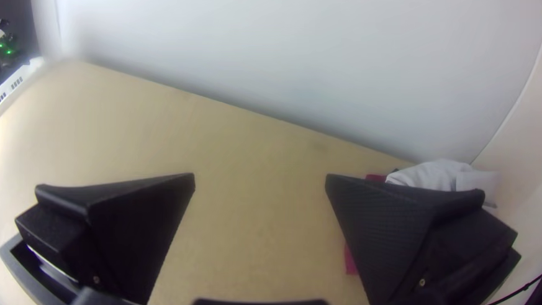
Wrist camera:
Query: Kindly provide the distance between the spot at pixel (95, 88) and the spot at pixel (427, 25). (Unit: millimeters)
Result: Roughly 786 mm.
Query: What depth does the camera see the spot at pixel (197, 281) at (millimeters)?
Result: Roughly 219 mm.
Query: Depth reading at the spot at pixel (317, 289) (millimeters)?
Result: It's roughly 239 mm from the lens.
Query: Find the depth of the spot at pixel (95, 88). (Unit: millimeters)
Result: Depth: 385 mm.
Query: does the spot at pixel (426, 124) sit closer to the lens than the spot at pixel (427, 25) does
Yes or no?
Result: no
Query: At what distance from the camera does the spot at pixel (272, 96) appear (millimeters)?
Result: The spot at pixel (272, 96) sits about 524 mm away.
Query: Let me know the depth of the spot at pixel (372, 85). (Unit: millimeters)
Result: Its depth is about 434 mm.
